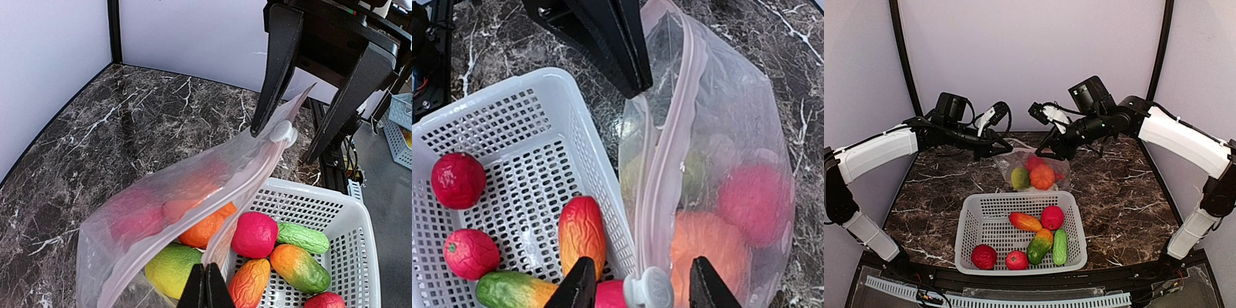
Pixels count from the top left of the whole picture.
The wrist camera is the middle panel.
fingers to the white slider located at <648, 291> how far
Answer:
About 0.5 in from the white slider located at <648, 291>.
